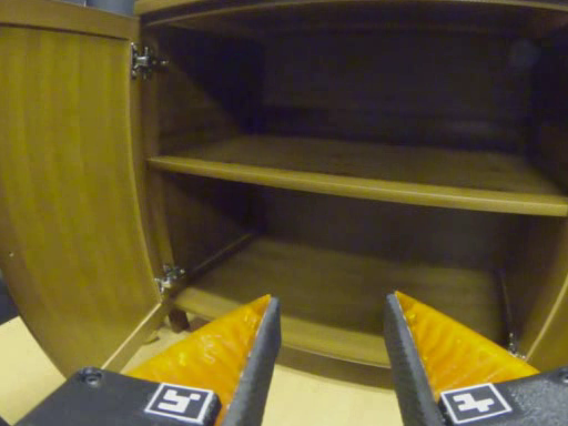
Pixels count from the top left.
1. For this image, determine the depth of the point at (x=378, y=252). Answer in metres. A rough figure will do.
I'd estimate 0.72 m.
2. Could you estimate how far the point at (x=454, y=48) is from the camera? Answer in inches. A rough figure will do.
Approximately 19 in.
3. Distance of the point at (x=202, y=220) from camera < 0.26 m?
No
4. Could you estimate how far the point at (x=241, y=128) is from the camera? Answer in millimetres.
The point at (x=241, y=128) sits about 653 mm away.
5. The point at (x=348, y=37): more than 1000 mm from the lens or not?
No
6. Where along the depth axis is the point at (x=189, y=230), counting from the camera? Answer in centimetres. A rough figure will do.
Roughly 61 cm.
